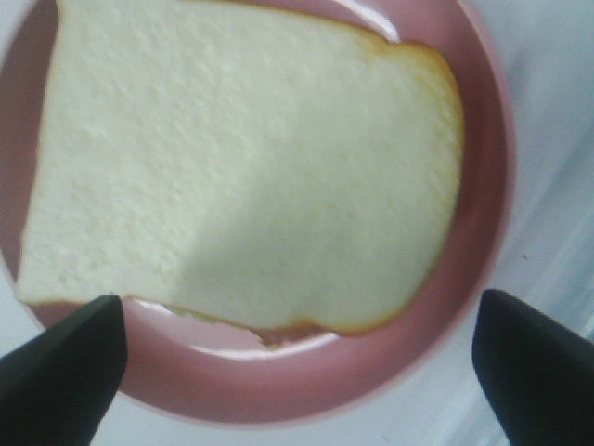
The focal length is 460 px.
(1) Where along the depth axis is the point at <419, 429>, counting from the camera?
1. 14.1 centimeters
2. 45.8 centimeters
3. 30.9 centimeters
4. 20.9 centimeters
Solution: 4
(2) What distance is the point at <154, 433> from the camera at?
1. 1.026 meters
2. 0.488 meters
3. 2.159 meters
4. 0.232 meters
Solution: 4
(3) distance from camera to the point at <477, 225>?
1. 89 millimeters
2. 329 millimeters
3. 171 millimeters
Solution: 3
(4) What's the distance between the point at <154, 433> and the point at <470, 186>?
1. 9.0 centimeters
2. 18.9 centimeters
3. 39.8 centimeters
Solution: 2
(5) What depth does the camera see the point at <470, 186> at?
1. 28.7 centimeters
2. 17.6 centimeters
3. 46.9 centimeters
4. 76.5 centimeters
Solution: 2
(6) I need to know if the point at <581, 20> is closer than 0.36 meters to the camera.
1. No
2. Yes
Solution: 2
